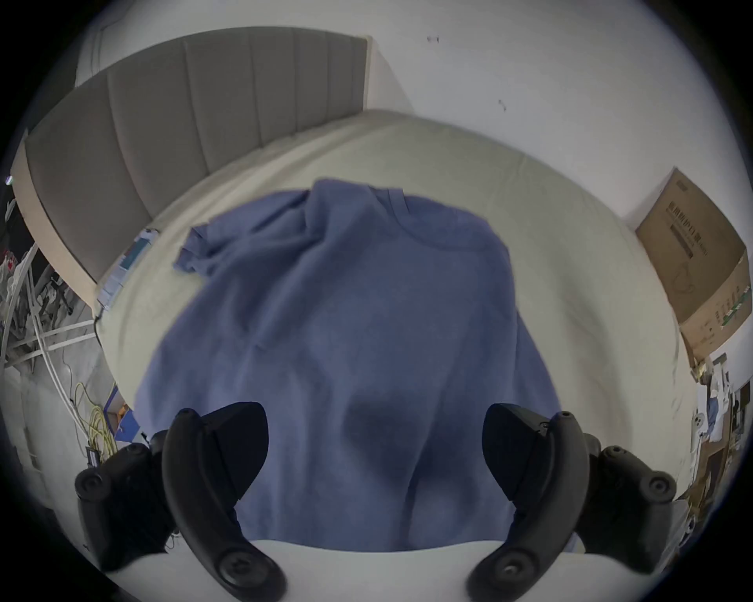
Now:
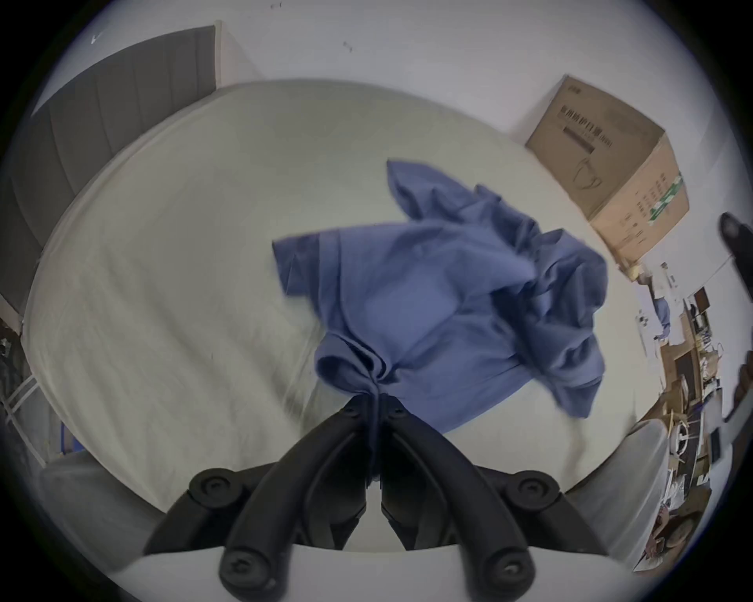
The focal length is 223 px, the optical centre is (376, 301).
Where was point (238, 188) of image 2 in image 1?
[535, 300]
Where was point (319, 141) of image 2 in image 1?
[557, 250]
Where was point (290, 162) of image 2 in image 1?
[554, 276]
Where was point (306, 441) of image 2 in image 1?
on the gripper
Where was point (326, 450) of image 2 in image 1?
on the gripper
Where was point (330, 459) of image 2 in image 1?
on the gripper
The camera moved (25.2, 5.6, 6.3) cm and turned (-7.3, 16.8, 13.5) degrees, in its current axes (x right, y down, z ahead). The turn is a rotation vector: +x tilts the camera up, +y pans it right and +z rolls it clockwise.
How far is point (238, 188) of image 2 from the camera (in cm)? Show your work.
In image 1: (535, 300)
Lens distortion: too large to triangulate
Depth by eye ≈ 19.0 cm
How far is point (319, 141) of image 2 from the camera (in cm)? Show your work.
In image 1: (557, 250)
Lens distortion: too large to triangulate
Depth by eye ≈ 26.3 cm
